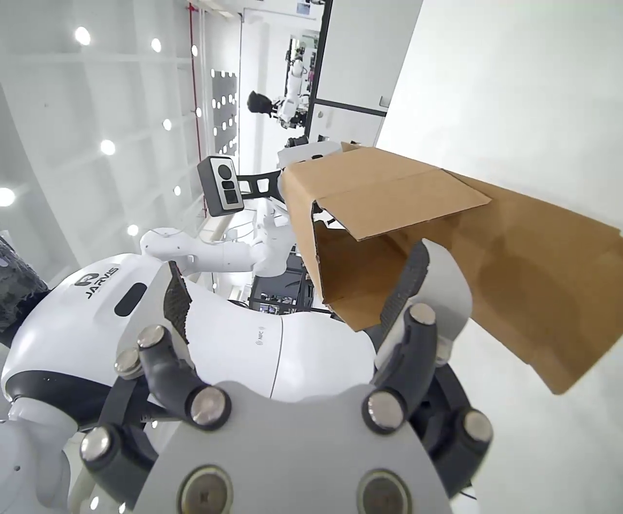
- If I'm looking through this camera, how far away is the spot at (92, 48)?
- ~356.7 cm
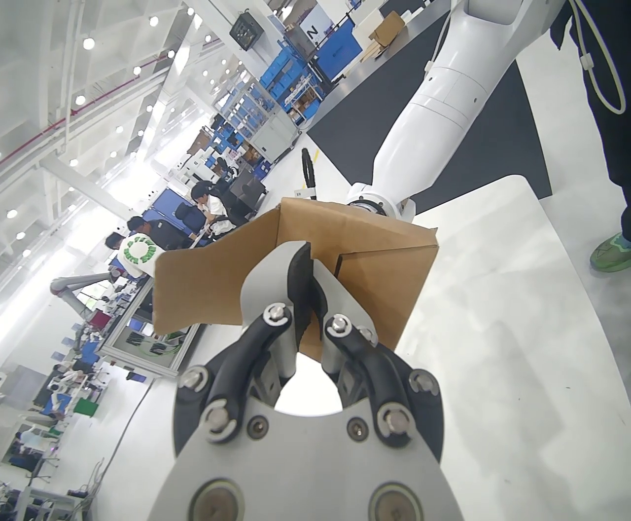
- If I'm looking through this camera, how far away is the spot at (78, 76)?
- ~493.4 cm
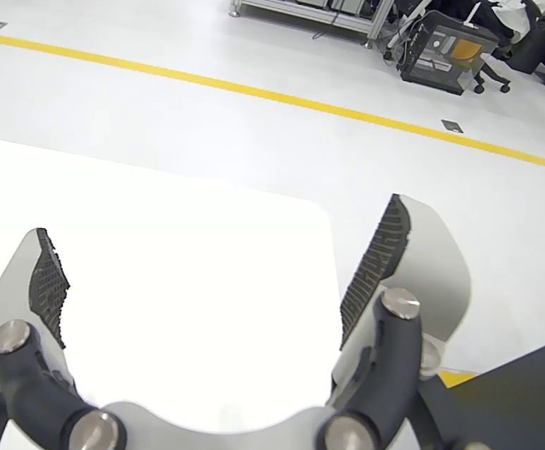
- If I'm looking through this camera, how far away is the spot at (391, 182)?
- ~164.9 cm
